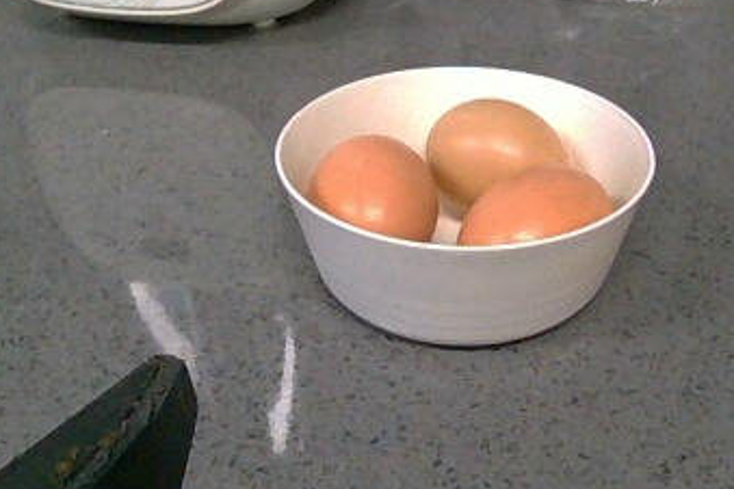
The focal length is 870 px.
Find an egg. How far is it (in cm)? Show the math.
Location: (373, 180)
Opposite edges: (318, 163), (437, 203)
Span in the image = √((437 - 318)² + (203 - 163)²) = 126 px
Actual span ≈ 4.0 cm
Depth = focal length · actual span / span in the image = 870 · 4.0 / 126 = 27.6 cm
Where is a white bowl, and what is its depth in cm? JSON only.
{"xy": [440, 293], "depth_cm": 23.8}
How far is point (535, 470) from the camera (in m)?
0.222
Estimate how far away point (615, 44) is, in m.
0.482
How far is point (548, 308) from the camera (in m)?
0.252
